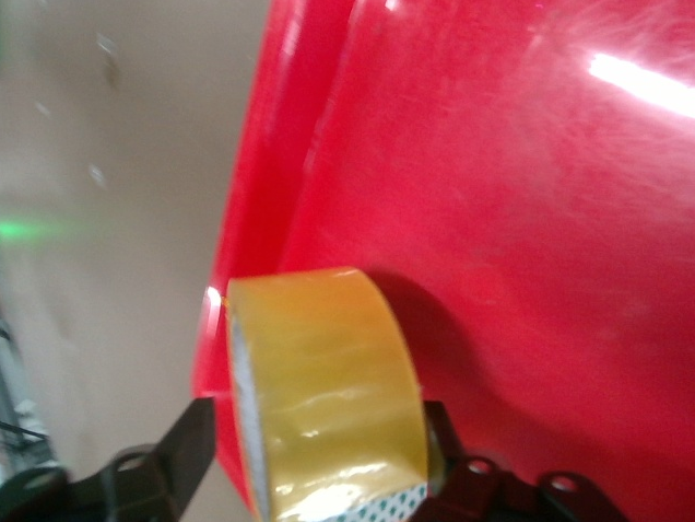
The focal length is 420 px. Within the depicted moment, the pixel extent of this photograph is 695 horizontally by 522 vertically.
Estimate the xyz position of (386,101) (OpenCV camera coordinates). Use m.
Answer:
(0.017, -0.069, 0.183)

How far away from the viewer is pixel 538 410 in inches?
6.09

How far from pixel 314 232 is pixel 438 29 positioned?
0.11 m

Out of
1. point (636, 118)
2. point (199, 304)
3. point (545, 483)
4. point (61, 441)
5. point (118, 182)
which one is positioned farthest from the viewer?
point (61, 441)

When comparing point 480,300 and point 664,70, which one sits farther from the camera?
point 480,300

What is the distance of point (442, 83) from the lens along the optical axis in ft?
0.54

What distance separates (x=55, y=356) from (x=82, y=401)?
12.8 cm

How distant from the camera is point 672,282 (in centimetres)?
12.2

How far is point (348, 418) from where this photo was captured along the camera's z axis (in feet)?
0.41

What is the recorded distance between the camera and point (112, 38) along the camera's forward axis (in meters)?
0.37

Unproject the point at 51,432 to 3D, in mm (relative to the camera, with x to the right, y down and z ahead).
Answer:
(-547, 318, 777)

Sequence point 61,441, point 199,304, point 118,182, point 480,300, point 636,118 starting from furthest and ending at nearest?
point 61,441 > point 118,182 > point 199,304 > point 480,300 > point 636,118

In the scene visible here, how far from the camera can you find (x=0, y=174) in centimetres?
79.8

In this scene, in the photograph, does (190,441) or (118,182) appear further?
(118,182)

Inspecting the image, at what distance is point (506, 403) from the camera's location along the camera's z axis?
0.533 ft

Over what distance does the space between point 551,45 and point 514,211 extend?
0.180ft

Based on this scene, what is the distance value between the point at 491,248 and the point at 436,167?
0.04 metres

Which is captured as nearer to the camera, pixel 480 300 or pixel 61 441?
pixel 480 300

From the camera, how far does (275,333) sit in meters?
0.13

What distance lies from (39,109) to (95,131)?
213 mm

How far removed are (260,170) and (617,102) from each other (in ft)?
0.49

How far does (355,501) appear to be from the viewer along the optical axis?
12.4cm

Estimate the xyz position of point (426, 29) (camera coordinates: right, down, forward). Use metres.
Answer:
(0.031, -0.091, 0.165)
